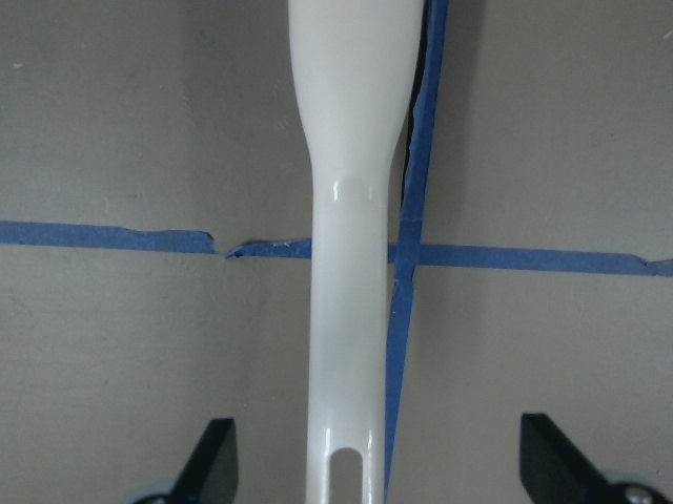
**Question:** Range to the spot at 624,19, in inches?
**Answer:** ~7 in

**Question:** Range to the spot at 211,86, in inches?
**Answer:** ~7 in

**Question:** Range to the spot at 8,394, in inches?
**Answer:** ~9 in

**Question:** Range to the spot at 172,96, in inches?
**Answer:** ~7 in

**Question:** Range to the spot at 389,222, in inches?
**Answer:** ~8 in

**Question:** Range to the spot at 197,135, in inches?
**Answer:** ~8 in

